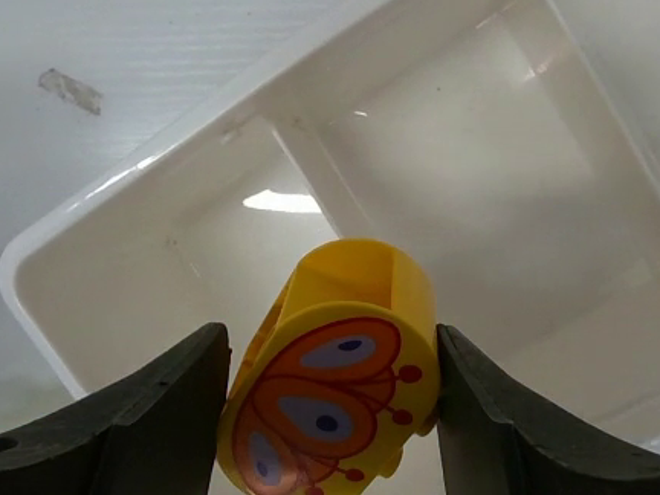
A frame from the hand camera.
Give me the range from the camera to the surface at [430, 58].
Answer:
About 23.0 centimetres from the camera.
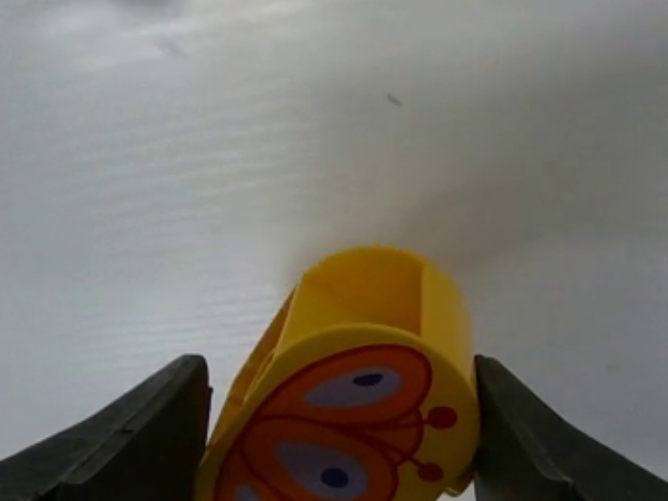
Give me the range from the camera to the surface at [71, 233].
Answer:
About 18.7 centimetres from the camera.
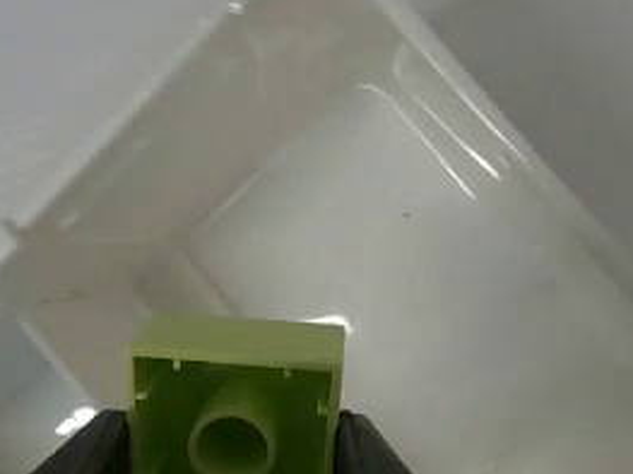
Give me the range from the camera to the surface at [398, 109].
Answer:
About 27.3 centimetres from the camera.
